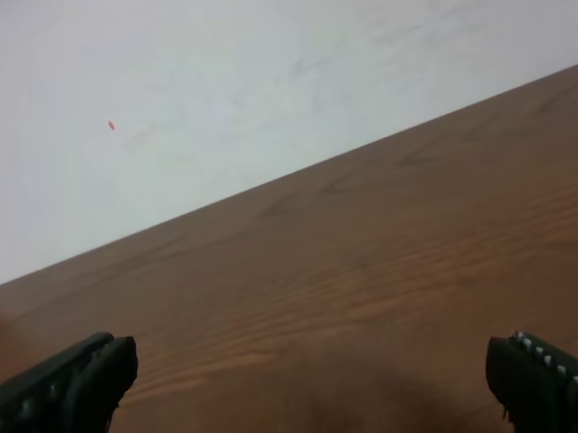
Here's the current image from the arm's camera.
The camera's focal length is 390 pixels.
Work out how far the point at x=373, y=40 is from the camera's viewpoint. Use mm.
546 millimetres.

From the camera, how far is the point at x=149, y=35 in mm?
523 millimetres.

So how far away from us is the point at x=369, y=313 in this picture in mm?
321 millimetres.

